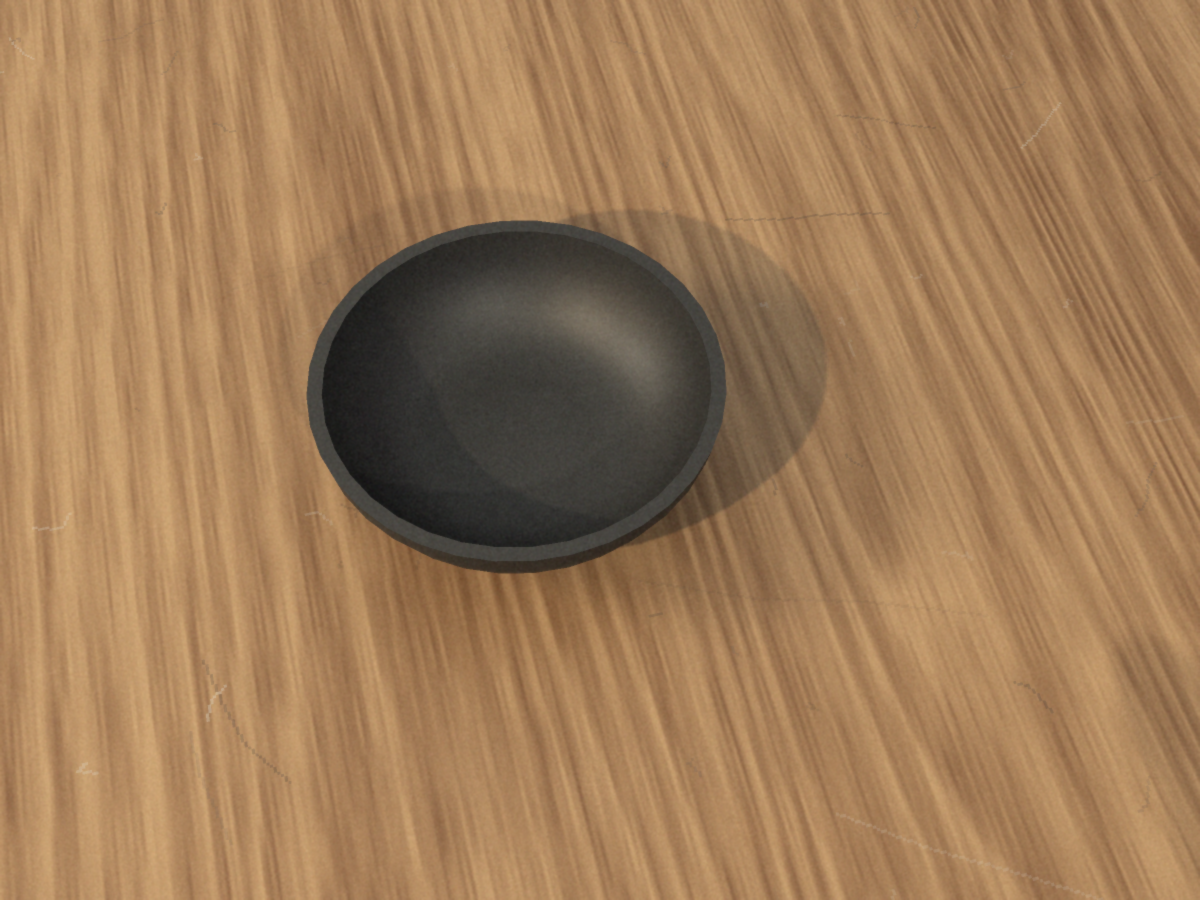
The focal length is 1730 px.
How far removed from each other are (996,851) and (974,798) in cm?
1.1

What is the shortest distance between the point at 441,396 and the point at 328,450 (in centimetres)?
4.0

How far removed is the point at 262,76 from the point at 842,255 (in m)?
0.148

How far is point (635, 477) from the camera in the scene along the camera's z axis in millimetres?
352

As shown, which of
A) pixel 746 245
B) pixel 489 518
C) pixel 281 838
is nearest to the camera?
pixel 281 838

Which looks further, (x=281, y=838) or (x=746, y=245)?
(x=746, y=245)

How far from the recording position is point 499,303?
0.371 m

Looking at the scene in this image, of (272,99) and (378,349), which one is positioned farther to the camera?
(272,99)

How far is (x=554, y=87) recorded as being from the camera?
0.421 metres

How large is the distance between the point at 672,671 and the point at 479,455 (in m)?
0.061

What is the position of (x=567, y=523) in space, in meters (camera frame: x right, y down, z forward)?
(-0.007, 0.015, 0.347)

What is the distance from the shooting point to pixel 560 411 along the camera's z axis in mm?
363

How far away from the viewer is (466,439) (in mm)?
359

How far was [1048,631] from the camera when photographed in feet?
1.114

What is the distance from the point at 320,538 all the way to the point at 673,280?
0.089m

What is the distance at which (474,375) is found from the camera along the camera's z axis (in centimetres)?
36.8

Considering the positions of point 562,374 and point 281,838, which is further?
point 562,374

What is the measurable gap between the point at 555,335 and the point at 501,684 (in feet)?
0.264

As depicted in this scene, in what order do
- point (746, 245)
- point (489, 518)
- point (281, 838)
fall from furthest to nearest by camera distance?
point (746, 245) > point (489, 518) > point (281, 838)

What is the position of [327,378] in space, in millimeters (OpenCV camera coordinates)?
(-54, -14, 344)

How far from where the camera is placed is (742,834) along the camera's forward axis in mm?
316

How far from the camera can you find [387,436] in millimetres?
356

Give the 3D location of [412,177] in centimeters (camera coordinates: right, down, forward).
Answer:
(-4.4, -6.4, 40.5)
